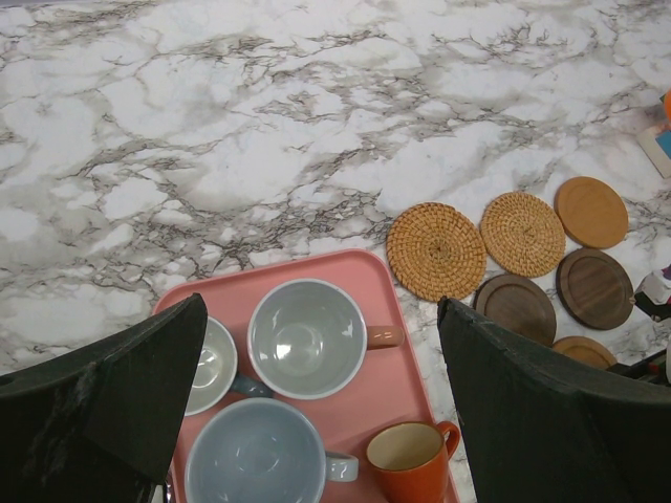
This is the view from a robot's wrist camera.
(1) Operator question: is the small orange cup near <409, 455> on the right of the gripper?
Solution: yes
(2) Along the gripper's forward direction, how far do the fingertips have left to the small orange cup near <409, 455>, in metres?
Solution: Approximately 0.007 metres.
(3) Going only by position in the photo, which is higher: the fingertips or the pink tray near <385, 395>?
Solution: The fingertips are higher in the photo.
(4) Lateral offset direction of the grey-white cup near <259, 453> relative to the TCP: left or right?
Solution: Left, judging by the image.
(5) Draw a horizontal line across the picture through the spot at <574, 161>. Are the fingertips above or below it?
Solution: The fingertips appear below the spot at <574, 161> in the picture.
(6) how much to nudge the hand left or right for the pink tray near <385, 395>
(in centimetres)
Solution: Best guess: 4.9 centimetres right.
